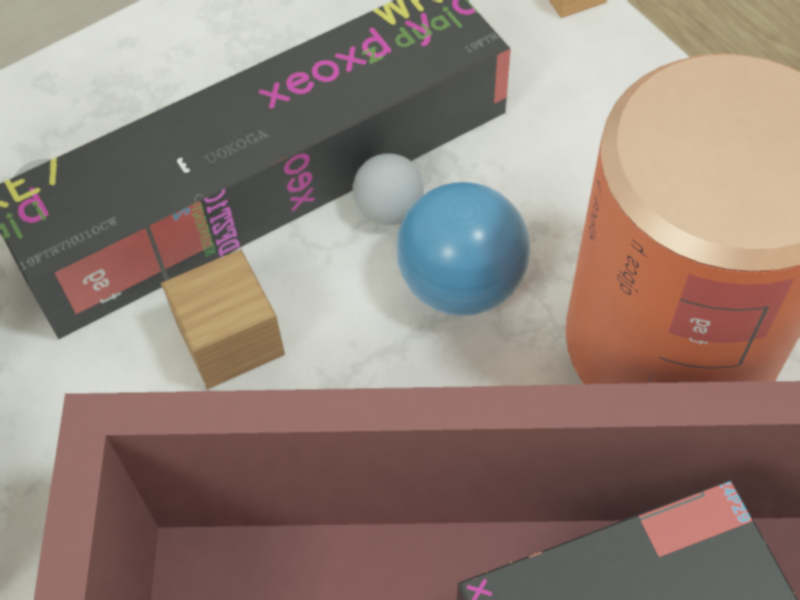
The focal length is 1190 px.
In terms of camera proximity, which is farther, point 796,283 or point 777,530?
point 777,530

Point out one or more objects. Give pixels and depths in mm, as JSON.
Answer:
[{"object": "ball", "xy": [387, 188], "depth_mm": 424}]

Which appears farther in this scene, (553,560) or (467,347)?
(467,347)

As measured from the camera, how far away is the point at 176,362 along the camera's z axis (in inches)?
16.43

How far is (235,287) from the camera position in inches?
15.66

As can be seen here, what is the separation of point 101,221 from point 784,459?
231 mm

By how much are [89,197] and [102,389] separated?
0.066 meters

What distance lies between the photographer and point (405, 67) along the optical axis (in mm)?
433

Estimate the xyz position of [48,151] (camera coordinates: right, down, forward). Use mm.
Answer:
(-138, -58, 466)

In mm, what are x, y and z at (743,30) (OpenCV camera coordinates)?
(464, -364, 1609)

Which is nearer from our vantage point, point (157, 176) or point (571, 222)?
point (157, 176)

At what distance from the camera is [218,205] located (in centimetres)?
41.3

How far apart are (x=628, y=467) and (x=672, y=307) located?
0.160ft

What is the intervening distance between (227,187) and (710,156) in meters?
0.168

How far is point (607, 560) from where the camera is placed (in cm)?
30.6

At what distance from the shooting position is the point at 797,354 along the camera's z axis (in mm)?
413

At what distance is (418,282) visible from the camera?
0.399 meters

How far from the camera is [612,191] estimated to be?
320 millimetres
